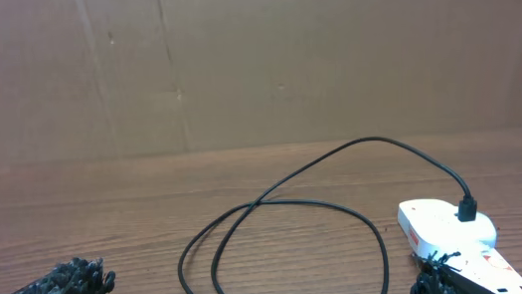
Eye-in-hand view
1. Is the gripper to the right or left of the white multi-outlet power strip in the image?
Left
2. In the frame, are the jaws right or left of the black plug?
Left
